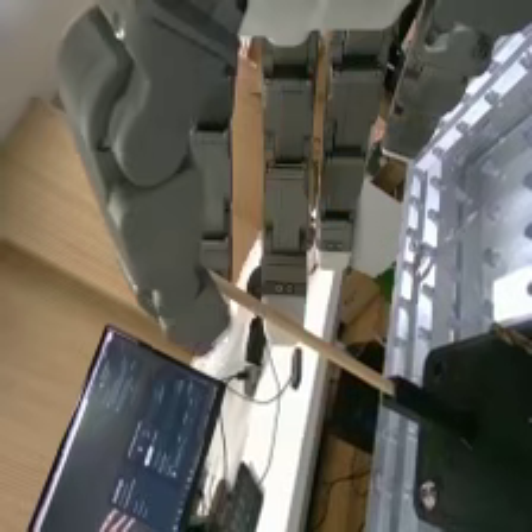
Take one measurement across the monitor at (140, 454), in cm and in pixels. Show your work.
Real span ~ 31.7 cm
Endpoints: (69, 428), (198, 477)
Apparent span = sqrt((198 - 69)**2 + (477 - 428)**2) = 138 px
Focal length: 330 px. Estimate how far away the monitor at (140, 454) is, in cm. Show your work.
Distance = focal length * real span / apparent span = 330 * 31.7 / 138 = 75.8 cm
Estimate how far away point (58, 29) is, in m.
2.50
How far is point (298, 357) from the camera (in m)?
0.61
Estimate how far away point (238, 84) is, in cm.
331.7
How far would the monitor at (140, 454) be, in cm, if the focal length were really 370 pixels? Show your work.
Distance = focal length * real span / apparent span = 370 * 31.7 / 138 = 85.0 cm
